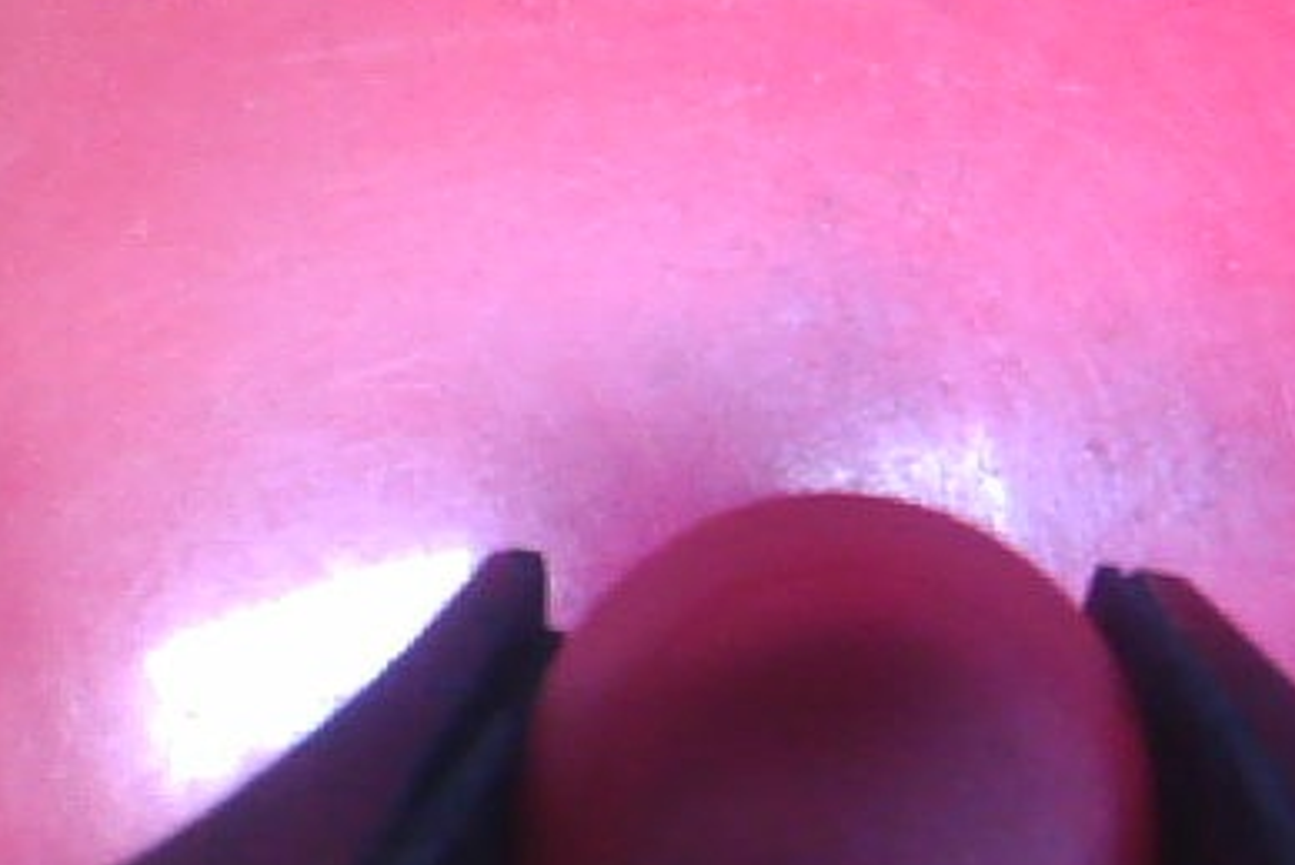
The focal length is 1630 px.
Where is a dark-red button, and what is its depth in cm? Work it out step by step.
Pixel: (836, 786)
Edge pixels: (522, 836), (1153, 836)
Apparent size = 1153 - 522 = 631 px
Actual size ≈ 3.8 cm
Distance = focal length · actual size / apparent size = 1630 · 3.8 / 631 = 9.8 cm
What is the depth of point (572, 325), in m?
0.18
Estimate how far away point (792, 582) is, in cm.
10.3
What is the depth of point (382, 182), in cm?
17.9
